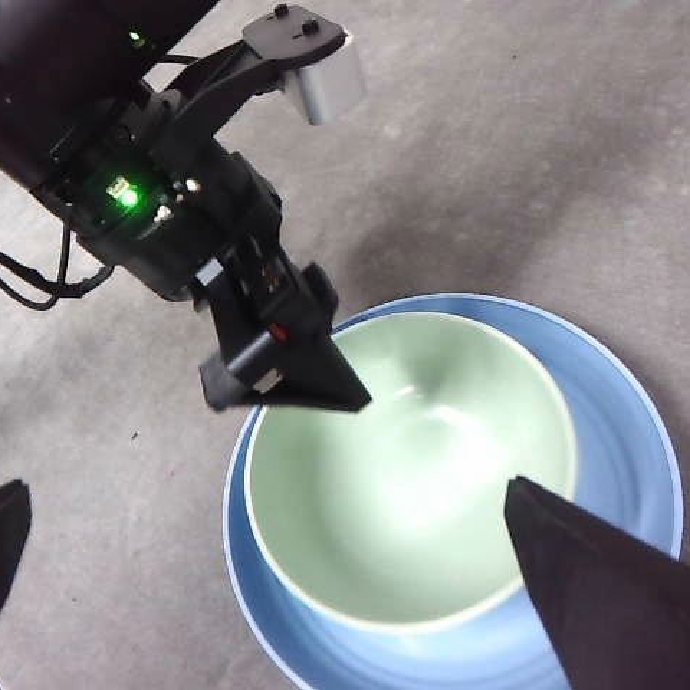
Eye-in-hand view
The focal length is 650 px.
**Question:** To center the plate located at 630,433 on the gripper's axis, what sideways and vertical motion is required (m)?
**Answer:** right by 0.15 m; down by 0.06 m

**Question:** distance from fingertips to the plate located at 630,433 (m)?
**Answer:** 0.22 m

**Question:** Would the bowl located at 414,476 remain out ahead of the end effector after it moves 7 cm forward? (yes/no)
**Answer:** yes

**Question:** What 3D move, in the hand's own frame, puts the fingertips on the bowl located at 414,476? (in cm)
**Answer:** right by 7 cm; down by 10 cm; forward by 17 cm

